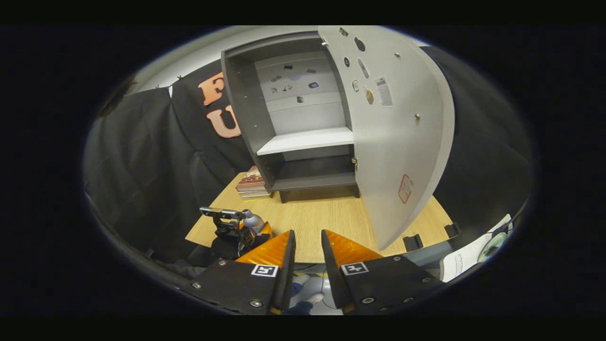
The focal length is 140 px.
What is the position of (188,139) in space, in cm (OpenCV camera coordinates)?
(-94.8, -39.4, 81.7)

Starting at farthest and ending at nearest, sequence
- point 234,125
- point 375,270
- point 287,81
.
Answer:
1. point 234,125
2. point 287,81
3. point 375,270

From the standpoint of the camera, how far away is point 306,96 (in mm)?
660

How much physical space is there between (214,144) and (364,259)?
1.263m

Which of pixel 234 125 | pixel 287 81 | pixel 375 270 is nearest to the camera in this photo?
pixel 375 270

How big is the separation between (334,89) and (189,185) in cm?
150.9

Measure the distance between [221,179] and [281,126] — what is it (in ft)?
2.739

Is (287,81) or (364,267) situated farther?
(287,81)

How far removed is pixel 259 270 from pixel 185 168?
1379mm

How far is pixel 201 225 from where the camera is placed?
26.33 inches

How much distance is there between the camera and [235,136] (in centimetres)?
99.6

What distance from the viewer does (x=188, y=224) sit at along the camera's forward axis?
100.8 centimetres

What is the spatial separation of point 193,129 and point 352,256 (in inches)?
51.79

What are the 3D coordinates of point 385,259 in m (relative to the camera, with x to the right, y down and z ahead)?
(0.055, 0.059, 0.069)

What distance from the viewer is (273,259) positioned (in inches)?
3.54

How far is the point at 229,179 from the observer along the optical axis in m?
1.233

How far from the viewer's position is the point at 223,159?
109.8cm

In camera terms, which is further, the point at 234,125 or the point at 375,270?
the point at 234,125

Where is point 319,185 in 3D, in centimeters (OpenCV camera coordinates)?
(7.2, 2.0, 64.7)

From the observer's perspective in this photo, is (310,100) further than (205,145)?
No

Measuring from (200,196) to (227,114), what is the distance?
3.114 ft

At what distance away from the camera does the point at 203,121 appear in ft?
2.667

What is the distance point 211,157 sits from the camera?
3.404 ft
